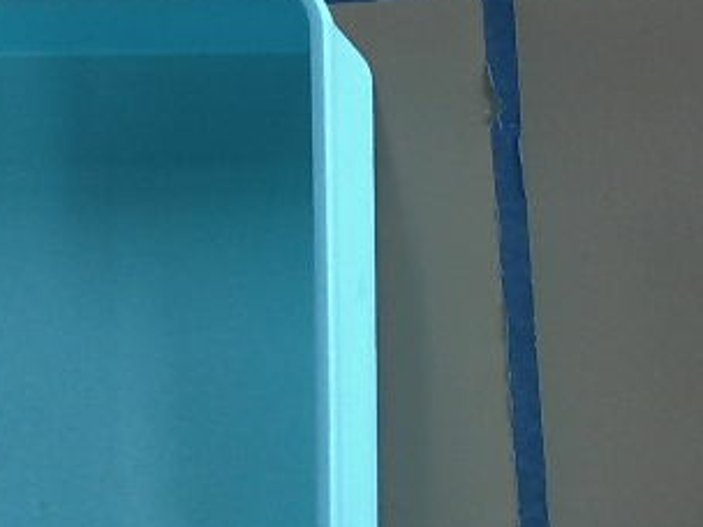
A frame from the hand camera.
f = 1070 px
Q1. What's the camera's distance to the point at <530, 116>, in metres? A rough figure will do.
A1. Somewhere near 0.34 m.

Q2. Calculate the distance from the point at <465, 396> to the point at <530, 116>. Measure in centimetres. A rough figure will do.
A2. They're about 10 cm apart.

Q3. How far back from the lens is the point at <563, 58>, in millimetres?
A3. That's 338 mm.

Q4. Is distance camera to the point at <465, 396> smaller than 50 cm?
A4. Yes

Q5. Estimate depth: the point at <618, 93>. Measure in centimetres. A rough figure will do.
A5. Maybe 34 cm.

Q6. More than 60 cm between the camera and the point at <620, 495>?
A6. No

